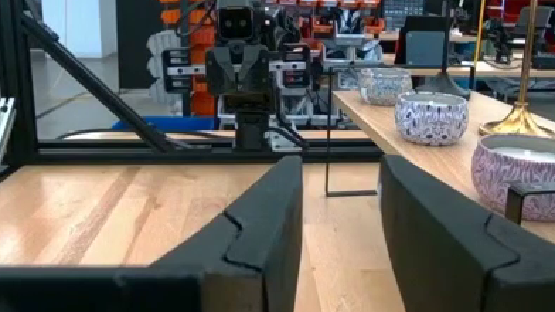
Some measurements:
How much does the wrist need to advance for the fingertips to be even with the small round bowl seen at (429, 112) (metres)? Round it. 0.25
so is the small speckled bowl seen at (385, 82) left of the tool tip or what no
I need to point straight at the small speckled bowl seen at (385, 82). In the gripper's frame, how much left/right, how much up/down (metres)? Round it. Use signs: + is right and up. [+0.09, -0.11]
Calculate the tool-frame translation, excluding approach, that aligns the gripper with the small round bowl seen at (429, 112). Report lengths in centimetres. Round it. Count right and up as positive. [+10, -9]
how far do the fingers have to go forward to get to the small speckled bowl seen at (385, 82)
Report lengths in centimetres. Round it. 39
